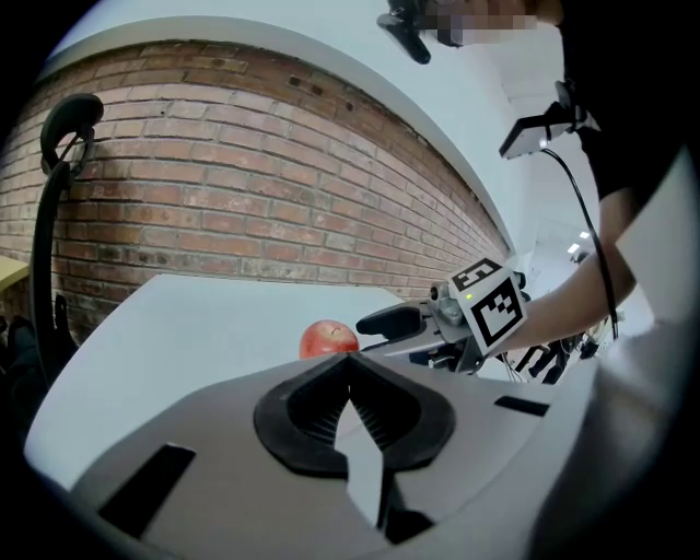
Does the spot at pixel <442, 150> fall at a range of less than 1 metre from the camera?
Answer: Yes.
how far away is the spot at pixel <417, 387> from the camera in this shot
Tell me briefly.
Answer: In camera coordinates, the spot at pixel <417, 387> has a depth of 6.4 centimetres.
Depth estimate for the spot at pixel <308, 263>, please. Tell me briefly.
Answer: The distance from the camera to the spot at pixel <308, 263> is 52.8 centimetres.
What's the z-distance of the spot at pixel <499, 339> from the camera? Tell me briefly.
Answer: In camera coordinates, the spot at pixel <499, 339> has a depth of 11.7 centimetres.
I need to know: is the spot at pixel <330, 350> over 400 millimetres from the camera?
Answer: No.
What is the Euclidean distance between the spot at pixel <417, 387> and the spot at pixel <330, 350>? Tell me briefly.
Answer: Between the spot at pixel <417, 387> and the spot at pixel <330, 350>, the distance is 13.3 centimetres.
